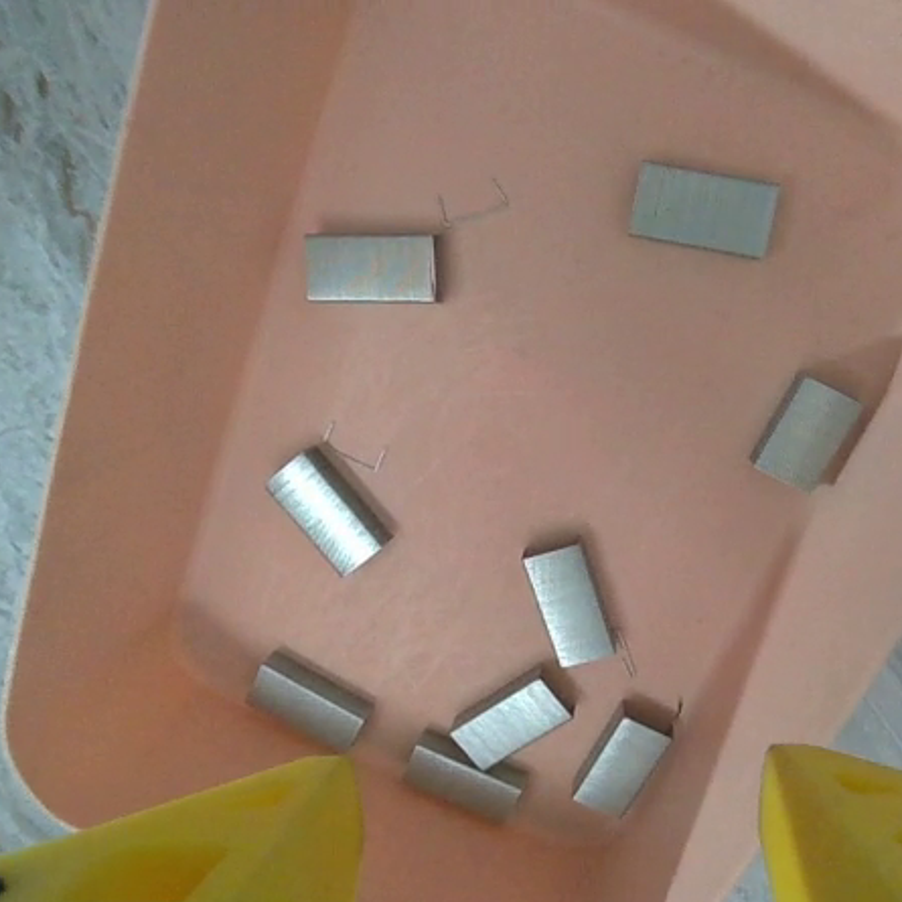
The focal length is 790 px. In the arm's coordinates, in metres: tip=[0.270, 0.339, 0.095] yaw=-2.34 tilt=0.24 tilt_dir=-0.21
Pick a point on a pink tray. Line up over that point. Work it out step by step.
Pink tray: at (592, 380)
Where the gripper would land: (603, 576)
Gap right in the picture ~ -0.001 m
Gap up in the picture ~ 0.040 m
Picture right, in the arm's axes = (cos(yaw), sin(yaw)) = (cos(-2.34), sin(-2.34)) = (-0.696, -0.718)
Picture up, in the arm's axes = (-sin(yaw), cos(yaw)) = (0.718, -0.696)
Move = gap right * picture right + gap up * picture up = -0.001 * (-0.696, -0.718) + 0.040 * (0.718, -0.696) = (0.029, -0.027) m
New position = tip + move = (0.270, 0.339) + (0.029, -0.027) = (0.299, 0.312) m
Length of the move = sqrt(0.029**2 + (-0.027)**2) = 0.040 m
Lined up before the move (within 0.02 m)? 0.040 >= 0.02, so no
